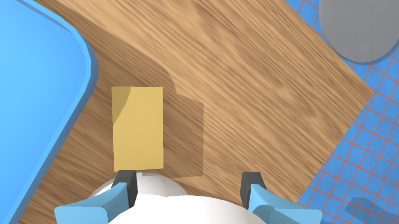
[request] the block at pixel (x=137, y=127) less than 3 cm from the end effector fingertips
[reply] no
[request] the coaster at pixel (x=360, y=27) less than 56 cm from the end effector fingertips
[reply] yes
